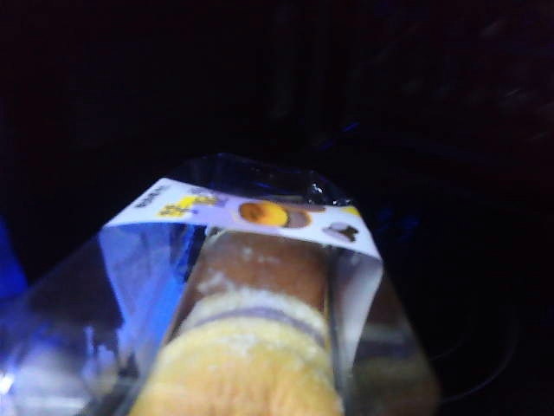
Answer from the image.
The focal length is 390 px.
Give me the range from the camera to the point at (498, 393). 183 millimeters
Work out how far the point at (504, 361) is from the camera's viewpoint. 198 millimeters
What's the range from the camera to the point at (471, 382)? 187 millimeters
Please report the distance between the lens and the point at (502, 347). 205 millimeters
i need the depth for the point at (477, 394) 182 millimeters
